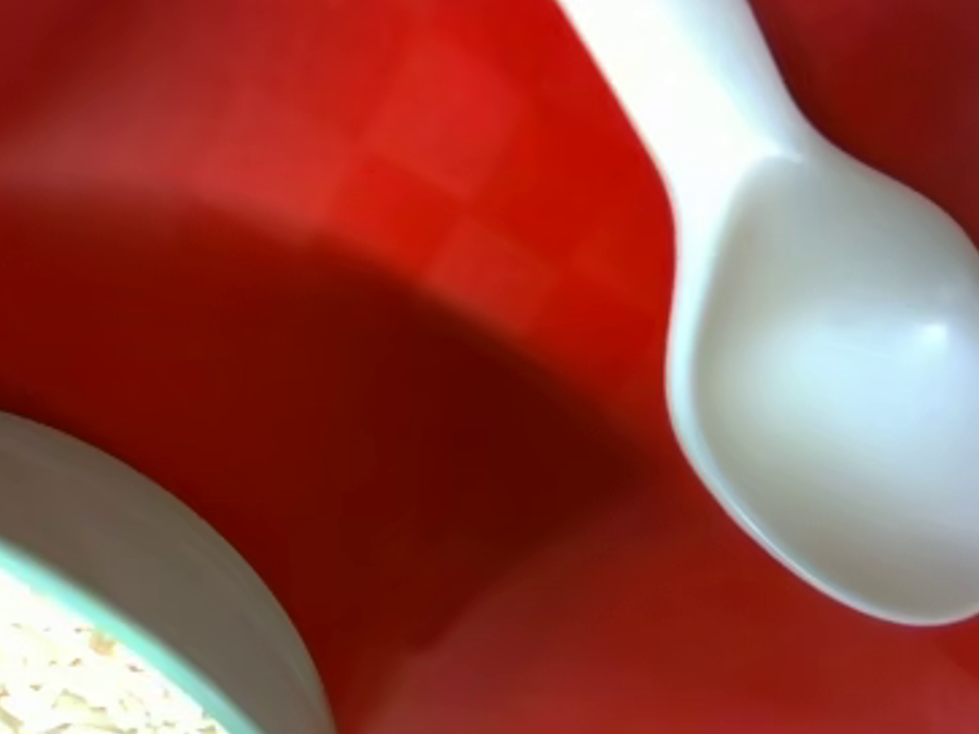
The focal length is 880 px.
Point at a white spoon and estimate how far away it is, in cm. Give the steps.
Location: (850, 416)
Edge pixels: (668, 333), (973, 252)
Apparent size = sqrt((973 - 668)^2 + (333 - 252)^2) = 316 px
Real size ≈ 3.2 cm
Distance from the camera = focal length * real size / apparent size = 880 * 3.2 / 316 = 8.9 cm
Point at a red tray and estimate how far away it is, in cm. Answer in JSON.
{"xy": [252, 230], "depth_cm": 8.9}
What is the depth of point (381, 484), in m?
0.101
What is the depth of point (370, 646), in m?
0.110
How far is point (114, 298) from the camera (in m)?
0.091
